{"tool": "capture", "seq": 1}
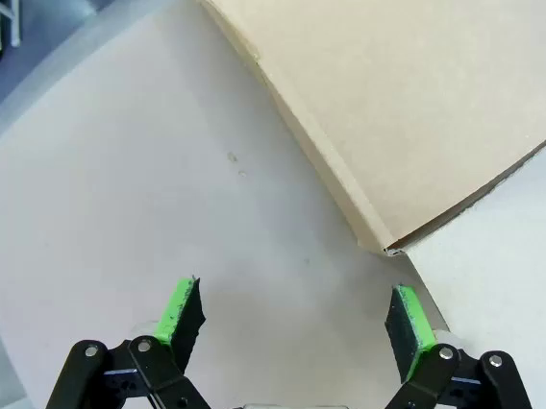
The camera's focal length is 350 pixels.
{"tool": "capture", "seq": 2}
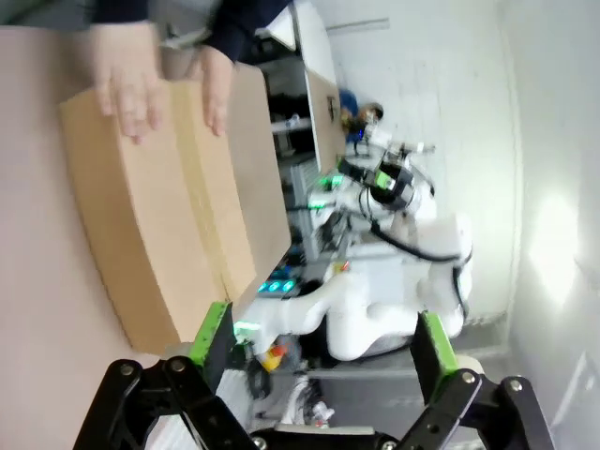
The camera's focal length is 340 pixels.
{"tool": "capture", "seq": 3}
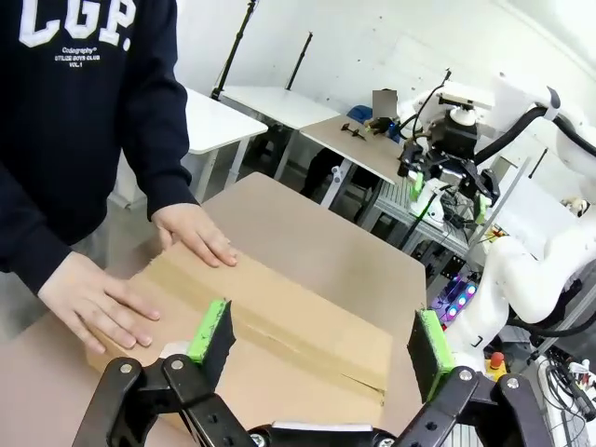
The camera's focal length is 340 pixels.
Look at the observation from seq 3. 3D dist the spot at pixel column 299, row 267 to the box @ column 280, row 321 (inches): 11
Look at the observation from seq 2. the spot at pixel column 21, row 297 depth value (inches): 10
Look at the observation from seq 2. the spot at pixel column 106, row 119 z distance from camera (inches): 12
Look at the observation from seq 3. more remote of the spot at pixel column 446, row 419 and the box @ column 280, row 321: box @ column 280, row 321
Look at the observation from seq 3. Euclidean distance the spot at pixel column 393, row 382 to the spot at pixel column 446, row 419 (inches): 19
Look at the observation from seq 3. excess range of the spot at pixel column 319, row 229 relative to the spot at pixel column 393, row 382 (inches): 15
